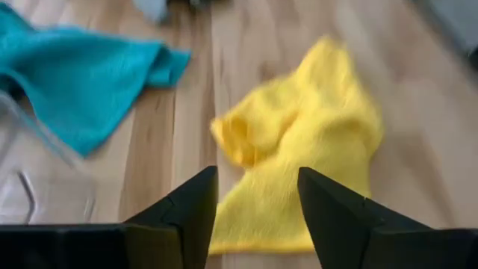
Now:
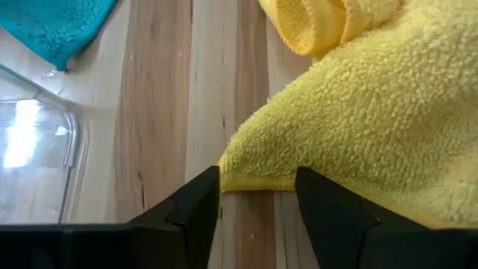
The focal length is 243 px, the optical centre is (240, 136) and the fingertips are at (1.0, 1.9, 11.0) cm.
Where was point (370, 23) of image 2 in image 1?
[264, 152]
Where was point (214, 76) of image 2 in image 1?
[187, 167]
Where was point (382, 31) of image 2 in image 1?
[272, 158]
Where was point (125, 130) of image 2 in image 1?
[127, 196]
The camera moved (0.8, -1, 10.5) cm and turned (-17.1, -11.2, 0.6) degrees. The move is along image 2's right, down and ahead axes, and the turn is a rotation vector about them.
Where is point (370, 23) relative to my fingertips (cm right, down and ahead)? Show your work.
In image 1: (264, 152)
Lens distortion: small
Corrected for the turn = (264, 152) rotated by (17.1, 11.2, -0.6) degrees = (315, 77)
Shift in x = 315 − 370 = -55 px
Pixels from centre = 315 − 240 = 75 px
Depth = (focal length × move right − pixels from centre × move ahead) ÷ shift = (243 × 0.8 − 75 × 10.5) ÷ (-55) = (194.4 − 787.5) ÷ (-55) = -593.1 ÷ (-55) = 10.8 cm
Right of the camera = (x − centre x) × depth ÷ focal length = (370 − 240) × 10.8 ÷ 243 = 5.8 cm
Down from the camera = (y − centre y) × depth ÷ focal length = (23 − 136) × 10.8 ÷ 243 = -5.0 cm
From the fingertips = (right, down, depth) − fingertips = (5.8, -5.0, 10.8) − (1.0, 1.9, 11.0) = (4.8, -6.9, -0.2) cm
If I closed now, would that point be between the fingertips? no
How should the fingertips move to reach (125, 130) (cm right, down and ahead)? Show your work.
In image 1: (127, 196)
Lens distortion: small
Corrected for the turn = (127, 196) rotated by (17.1, 11.2, -0.6) degrees = (183, 121)
Shift in x = 183 − 125 = 58 px
Pixels from centre = 183 − 240 = -57 px
Depth = (focal length × move right − pixels from centre × move ahead) ÷ shift = (243 × 0.8 − (-57) × 10.5) ÷ 58 = (194.4 − (-598.5)) ÷ 58 = 792.9 ÷ 58 = 13.7 cm
Right of the camera = (x − centre x) × depth ÷ focal length = (125 − 240) × 13.7 ÷ 243 = -6.5 cm
Down from the camera = (y − centre y) × depth ÷ focal length = (130 − 136) × 13.7 ÷ 243 = -0.3 cm
From the fingertips = (right, down, depth) − fingertips = (-6.5, -0.3, 13.7) − (1.0, 1.9, 11.0) = (-7.5, -2.2, 2.7) cm
If I closed now, would that point be between the fingertips? no
